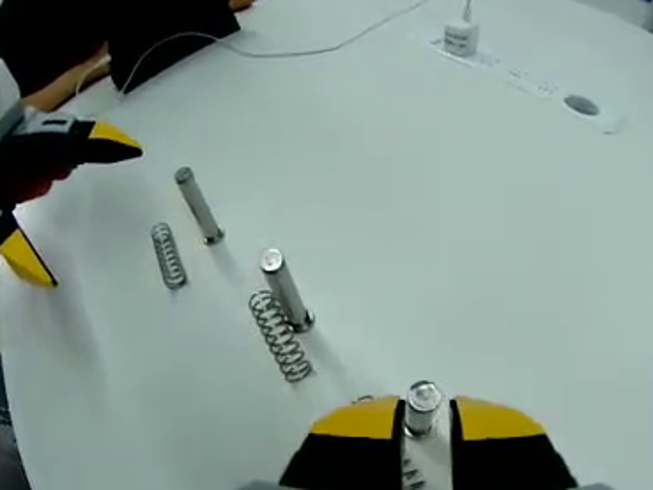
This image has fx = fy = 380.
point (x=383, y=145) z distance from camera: 294 mm.
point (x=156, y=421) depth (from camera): 179 mm.
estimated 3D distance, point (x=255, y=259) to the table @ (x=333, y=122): 153 mm.
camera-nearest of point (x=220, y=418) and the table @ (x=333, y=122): Point (x=220, y=418).
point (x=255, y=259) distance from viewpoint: 240 mm.
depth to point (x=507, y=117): 303 mm.
